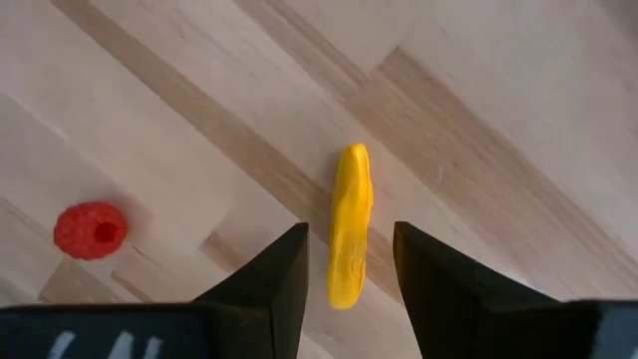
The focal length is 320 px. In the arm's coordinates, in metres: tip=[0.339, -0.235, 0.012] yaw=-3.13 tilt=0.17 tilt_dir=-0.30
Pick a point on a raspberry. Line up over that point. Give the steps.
Raspberry: at (90, 229)
Where the gripper would land: (356, 231)
Gap right in the image: about -0.101 m
Gap up in the image: about -0.005 m
Image right, in the arm's axes = (cos(yaw), sin(yaw)) = (cos(-3.13), sin(-3.13)) = (-1.000, -0.012)
Image up, in the arm's axes = (-sin(yaw), cos(yaw)) = (0.012, -1.000)
Move = gap right * image right + gap up * image up = -0.101 * (-1.000, -0.012) + (-0.005) * (0.012, -1.000) = (0.101, 0.006) m
Goal = tip + move = (0.339, -0.235) + (0.101, 0.006) = (0.440, -0.229) m
Distance to move = sqrt(0.101^2 + 0.006^2) = 0.101 m
Lined up to begin with (within 0.02 m)? 0.101 >= 0.02, so no
